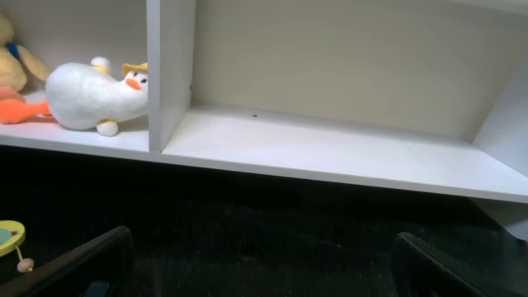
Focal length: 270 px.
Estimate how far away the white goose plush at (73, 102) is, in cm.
32.8
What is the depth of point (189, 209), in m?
0.37
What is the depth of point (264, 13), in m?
0.46
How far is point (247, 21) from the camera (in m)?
0.47
